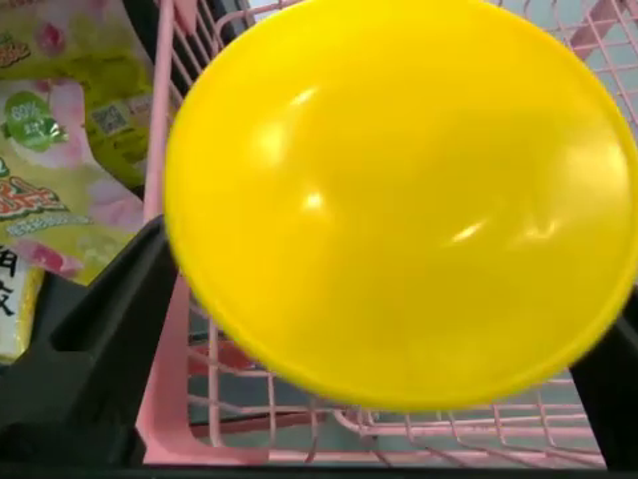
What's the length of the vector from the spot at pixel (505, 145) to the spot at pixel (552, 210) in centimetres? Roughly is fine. about 1 cm
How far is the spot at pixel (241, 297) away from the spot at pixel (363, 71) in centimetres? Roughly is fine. about 4 cm
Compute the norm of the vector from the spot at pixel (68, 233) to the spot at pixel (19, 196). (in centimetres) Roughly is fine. about 4 cm
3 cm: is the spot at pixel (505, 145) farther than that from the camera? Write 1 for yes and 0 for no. 1
